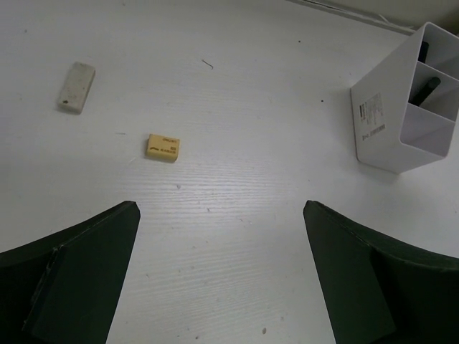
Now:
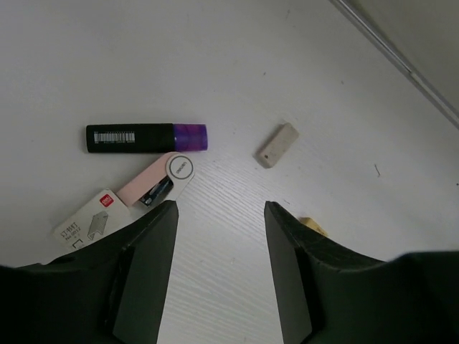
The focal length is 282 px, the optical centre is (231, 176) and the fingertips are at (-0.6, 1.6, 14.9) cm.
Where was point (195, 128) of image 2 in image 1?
out of view
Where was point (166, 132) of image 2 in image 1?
out of view
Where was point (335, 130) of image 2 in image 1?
[138, 49]
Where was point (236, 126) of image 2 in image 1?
[20, 91]
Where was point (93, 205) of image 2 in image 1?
out of view
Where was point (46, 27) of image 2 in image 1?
out of view
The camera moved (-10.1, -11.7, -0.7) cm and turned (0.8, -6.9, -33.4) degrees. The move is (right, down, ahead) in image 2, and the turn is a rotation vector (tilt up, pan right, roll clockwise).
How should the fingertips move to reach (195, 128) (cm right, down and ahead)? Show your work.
In image 1: out of view, so can't triangulate
Depth ≈ 26.5 cm
Right of the camera = (x - centre x) · depth / focal length = (195 - 231) · 26.5 / 282 = -3.4 cm
Down from the camera = (y - centre y) · depth / focal length = (128 - 176) · 26.5 / 282 = -4.5 cm
Offset = (right, down, depth) - fingertips = (-3.4, -4.5, 26.5) - (-0.6, 1.6, 14.9) = (-2.8, -6.1, 11.6) cm
Between the fingers? no
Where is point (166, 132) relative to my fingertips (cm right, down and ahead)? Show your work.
In image 1: out of view, so can't triangulate
Depth ≈ 25.3 cm
Right of the camera = (x - centre x) · depth / focal length = (166 - 231) · 25.3 / 282 = -5.8 cm
Down from the camera = (y - centre y) · depth / focal length = (132 - 176) · 25.3 / 282 = -3.9 cm
Offset = (right, down, depth) - fingertips = (-5.8, -3.9, 25.3) - (-0.6, 1.6, 14.9) = (-5.2, -5.5, 10.4) cm
Between the fingers? no
